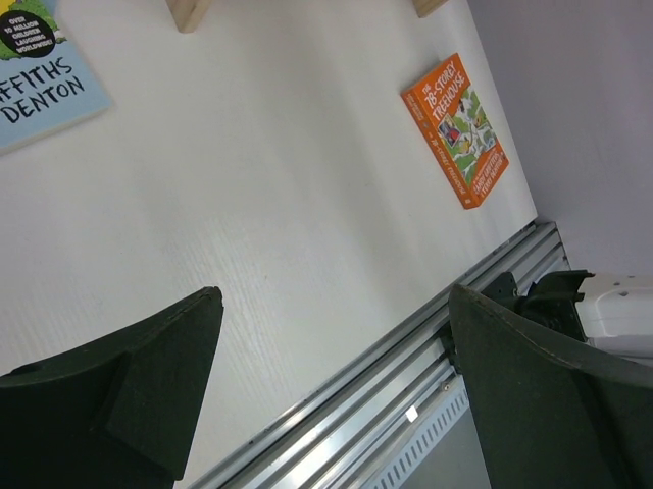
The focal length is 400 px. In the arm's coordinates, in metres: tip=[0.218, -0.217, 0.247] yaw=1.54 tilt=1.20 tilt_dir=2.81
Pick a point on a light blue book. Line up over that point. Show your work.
Light blue book: at (51, 91)
Spot straight below the gripper: (170, 318)
Offset right in the image: about -0.105 m
Offset up in the image: about 0.154 m
Image right, in the arm's axes = (cos(yaw), sin(yaw)) = (cos(1.54), sin(1.54)) = (0.031, 1.000)
Image up, in the arm's axes = (-sin(yaw), cos(yaw)) = (-1.000, 0.031)
Move = offset right * image right + offset up * image up = -0.105 * (0.031, 1.000) + 0.154 * (-1.000, 0.031) = (-0.157, -0.100) m
Target = tip + move = (0.218, -0.217) + (-0.157, -0.100) = (0.061, -0.317) m
Distance to move = sqrt((-0.157)^2 + (-0.100)^2) = 0.186 m
Lined up already (within 0.02 m)? 0.186 >= 0.02, so no
